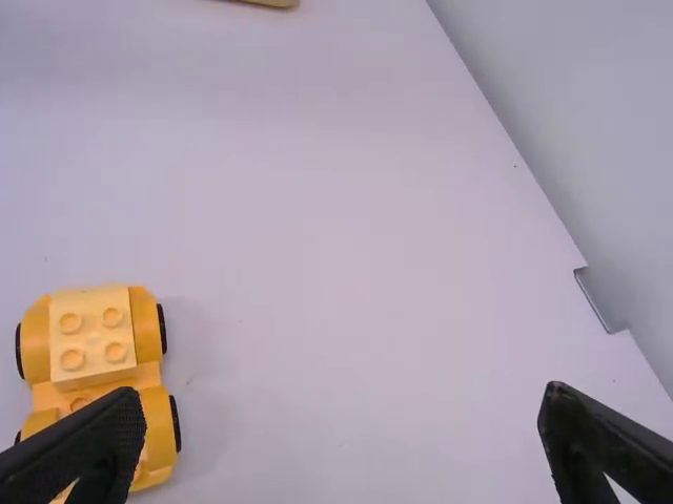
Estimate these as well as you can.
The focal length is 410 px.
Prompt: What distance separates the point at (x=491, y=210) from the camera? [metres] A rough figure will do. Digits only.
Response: 0.39

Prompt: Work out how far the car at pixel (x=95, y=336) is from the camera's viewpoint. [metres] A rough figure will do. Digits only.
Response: 0.18

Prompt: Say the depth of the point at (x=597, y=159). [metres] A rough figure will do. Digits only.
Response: 0.41

